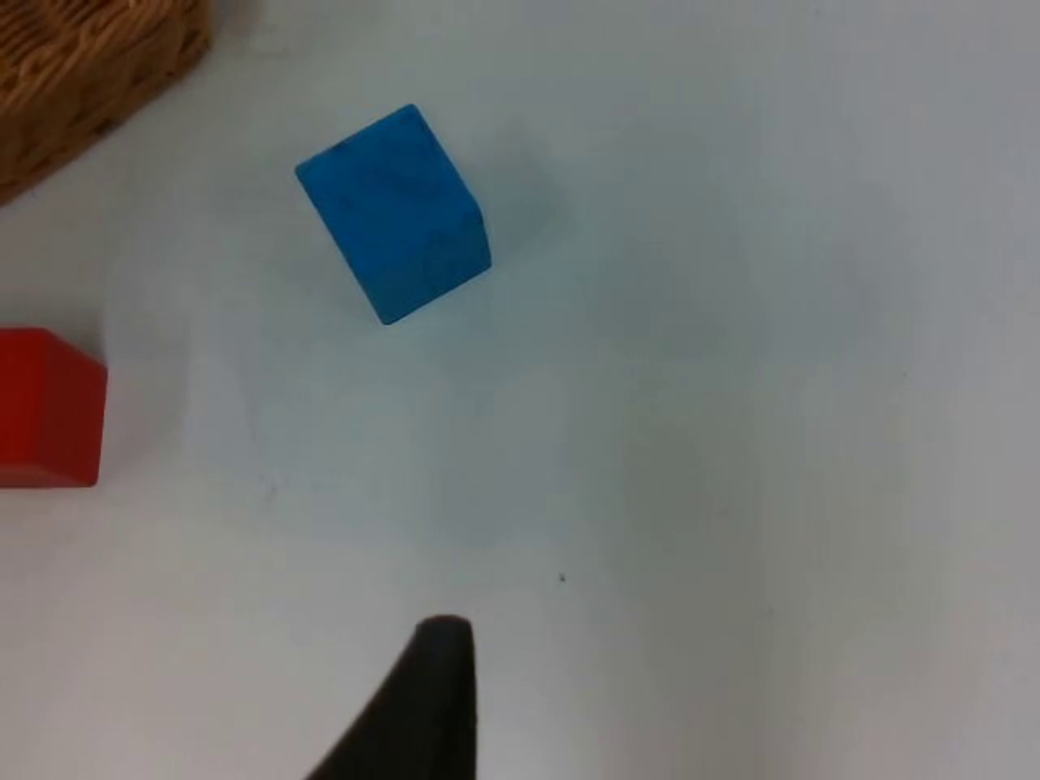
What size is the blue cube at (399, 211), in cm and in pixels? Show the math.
Actual size ≈ 6.7 cm
Opposite edges: (354, 134), (446, 291)
Size in pixels = √((446 − 354)² + (291 − 134)²) = 182 px
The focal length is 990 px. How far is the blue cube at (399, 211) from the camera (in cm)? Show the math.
Distance from the camera = focal length × actual size ÷ size in pixels = 990 × 6.7 ÷ 182 = 36.4 cm
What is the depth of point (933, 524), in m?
0.356
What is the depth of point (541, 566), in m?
0.360
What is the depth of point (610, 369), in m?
0.379
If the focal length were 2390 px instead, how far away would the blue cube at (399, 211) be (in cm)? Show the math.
Distance from the camera = focal length × actual size ÷ size in pixels = 2390 × 6.7 ÷ 182 = 88.0 cm
